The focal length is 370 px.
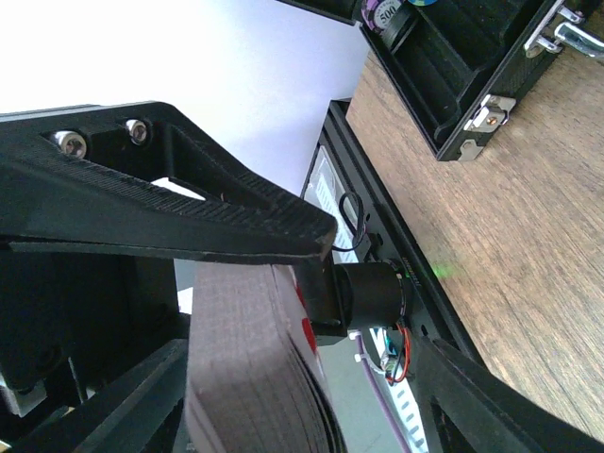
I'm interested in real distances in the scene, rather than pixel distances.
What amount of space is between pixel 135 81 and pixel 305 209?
1.492 feet

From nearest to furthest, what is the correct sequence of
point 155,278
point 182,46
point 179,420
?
point 179,420, point 155,278, point 182,46

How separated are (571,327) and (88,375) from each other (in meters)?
0.241

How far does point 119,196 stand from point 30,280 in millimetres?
45

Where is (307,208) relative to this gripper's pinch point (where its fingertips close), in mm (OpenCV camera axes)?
(0, -39, -4)

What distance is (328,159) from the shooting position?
541 mm

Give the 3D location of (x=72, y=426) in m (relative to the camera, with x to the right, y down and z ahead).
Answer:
(-0.034, 0.030, 0.054)

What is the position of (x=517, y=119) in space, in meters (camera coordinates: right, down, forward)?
(0.144, -0.071, 0.241)

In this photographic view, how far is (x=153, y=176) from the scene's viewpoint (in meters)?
0.109

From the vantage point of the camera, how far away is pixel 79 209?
73 mm

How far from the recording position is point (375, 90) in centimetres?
41.8

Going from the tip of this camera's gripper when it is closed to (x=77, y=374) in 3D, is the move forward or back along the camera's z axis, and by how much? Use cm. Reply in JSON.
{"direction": "forward", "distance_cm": 2.5}

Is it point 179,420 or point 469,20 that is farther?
point 469,20

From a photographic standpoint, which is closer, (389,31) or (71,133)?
(71,133)

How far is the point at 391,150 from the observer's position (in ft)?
1.265

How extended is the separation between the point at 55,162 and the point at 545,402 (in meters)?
0.275

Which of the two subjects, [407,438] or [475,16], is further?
[407,438]

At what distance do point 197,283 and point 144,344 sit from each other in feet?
0.294

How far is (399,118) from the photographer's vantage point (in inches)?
14.60

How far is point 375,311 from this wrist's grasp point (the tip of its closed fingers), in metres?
0.245

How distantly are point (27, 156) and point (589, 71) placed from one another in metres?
0.257

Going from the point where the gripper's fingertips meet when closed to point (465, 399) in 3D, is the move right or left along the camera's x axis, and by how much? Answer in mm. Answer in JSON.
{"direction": "right", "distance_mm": 29}

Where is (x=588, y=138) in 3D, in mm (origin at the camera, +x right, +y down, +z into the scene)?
(157, -48, 199)

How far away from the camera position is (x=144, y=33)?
420 mm

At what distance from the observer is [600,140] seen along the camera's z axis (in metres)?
0.193

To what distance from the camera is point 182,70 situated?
0.459 metres

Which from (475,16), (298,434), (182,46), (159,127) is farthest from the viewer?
(182,46)
